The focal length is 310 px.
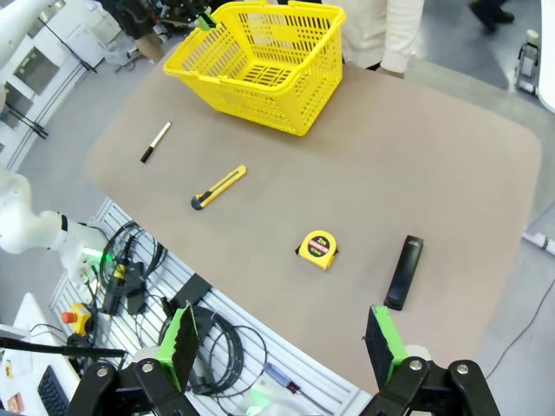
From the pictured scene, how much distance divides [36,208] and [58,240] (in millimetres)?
2549

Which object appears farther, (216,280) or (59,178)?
(59,178)

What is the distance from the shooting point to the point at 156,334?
2.496 feet

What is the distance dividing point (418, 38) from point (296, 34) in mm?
1735

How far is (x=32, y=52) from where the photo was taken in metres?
2.538

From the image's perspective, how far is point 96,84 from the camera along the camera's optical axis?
9.981ft

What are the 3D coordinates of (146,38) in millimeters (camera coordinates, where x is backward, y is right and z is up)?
(-2032, -1021, 1368)

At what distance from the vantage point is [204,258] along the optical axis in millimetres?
629

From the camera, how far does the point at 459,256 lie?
0.469 m

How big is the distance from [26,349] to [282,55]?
87.4 cm

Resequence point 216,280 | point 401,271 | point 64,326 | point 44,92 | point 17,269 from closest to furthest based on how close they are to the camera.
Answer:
1. point 401,271
2. point 216,280
3. point 64,326
4. point 17,269
5. point 44,92

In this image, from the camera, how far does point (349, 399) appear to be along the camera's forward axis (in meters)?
0.564

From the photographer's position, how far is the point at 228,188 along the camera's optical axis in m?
0.674

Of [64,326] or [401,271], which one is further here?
[64,326]

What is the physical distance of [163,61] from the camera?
3.291 feet

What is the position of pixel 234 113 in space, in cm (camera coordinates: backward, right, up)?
(-71.1, -10.2, 23.7)

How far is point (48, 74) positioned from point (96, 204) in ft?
7.525

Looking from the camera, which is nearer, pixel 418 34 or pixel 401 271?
pixel 401 271

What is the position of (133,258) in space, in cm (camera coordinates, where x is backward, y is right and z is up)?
(-88.3, -43.6, -13.3)

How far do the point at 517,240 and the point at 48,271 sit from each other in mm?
2904

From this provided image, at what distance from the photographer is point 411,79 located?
1713 mm

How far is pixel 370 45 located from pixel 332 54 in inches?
10.55

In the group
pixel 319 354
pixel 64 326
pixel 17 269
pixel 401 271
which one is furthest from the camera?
pixel 17 269
